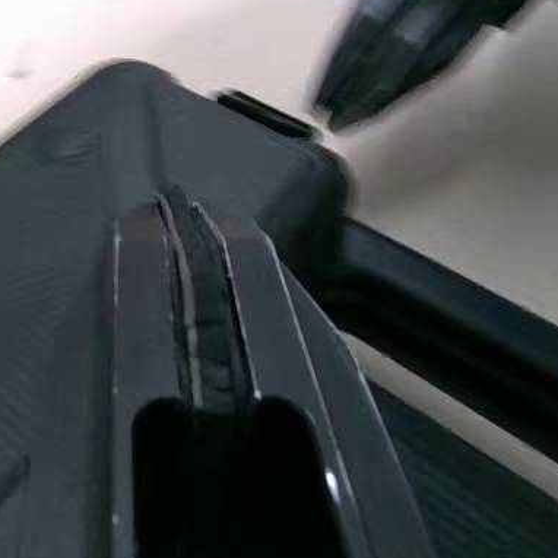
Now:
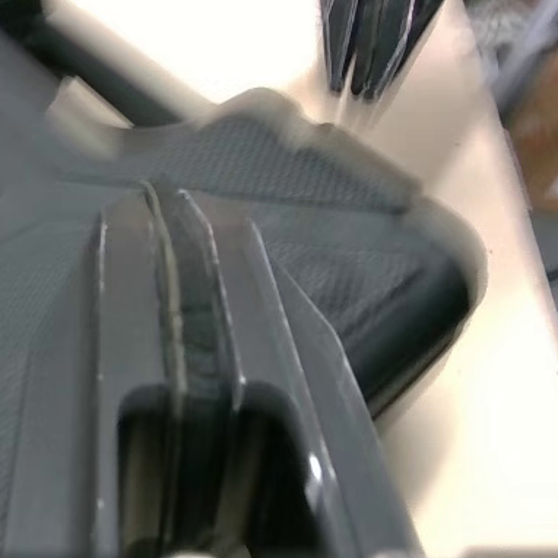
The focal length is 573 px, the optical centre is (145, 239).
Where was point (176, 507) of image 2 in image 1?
on the gripper
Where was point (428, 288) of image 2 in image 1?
moved
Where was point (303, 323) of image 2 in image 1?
on the gripper
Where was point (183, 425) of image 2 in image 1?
on the gripper
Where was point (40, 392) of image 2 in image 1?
on the gripper
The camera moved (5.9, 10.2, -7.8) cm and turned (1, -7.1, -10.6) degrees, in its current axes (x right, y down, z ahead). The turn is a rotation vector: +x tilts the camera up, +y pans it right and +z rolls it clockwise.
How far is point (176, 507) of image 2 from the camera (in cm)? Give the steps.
Match in image 1: it moves with the camera, so can't triangulate
Depth by eye ≈ 6.1 cm
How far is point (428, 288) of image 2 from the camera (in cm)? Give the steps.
Match in image 1: it moved, so can't triangulate
Depth by eye ≈ 10.7 cm
